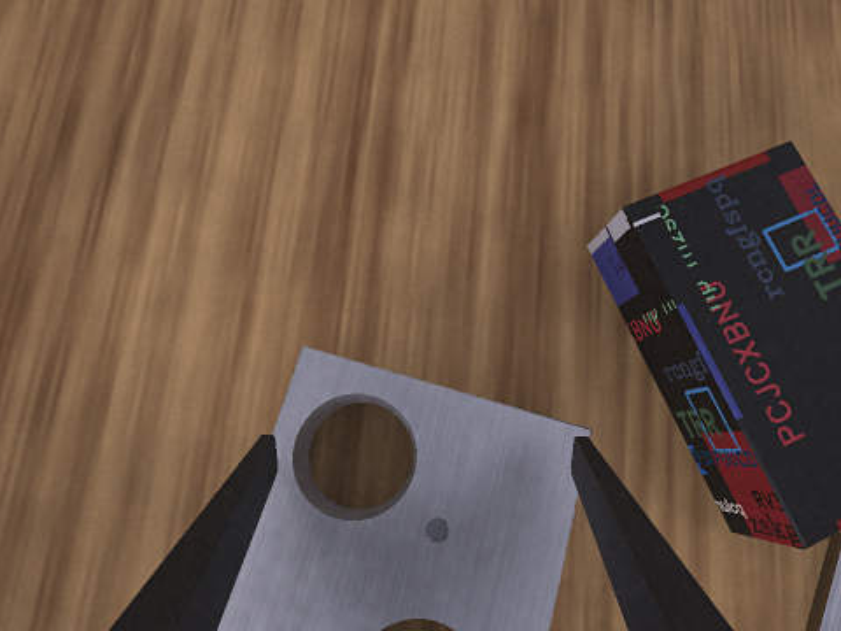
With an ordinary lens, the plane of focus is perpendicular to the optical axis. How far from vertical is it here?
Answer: Roughly 77°.
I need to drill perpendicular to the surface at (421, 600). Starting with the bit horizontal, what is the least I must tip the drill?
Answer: Roughly 90°.
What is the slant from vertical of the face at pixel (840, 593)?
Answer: Roughly 90°.
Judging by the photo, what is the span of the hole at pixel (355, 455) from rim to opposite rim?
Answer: Roughly 3.5 cm.
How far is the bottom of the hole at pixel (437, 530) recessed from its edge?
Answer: Roughly 0.5 cm.
